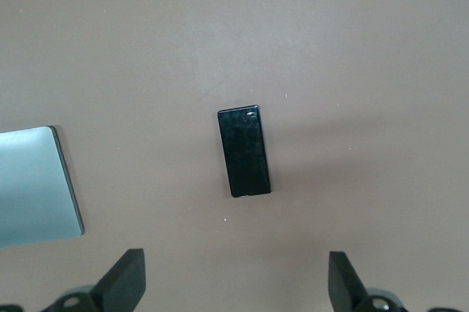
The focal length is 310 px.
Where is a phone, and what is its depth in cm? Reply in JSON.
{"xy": [239, 123], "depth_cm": 53.7}
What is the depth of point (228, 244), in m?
0.589
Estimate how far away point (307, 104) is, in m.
0.534
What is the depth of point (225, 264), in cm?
59.8
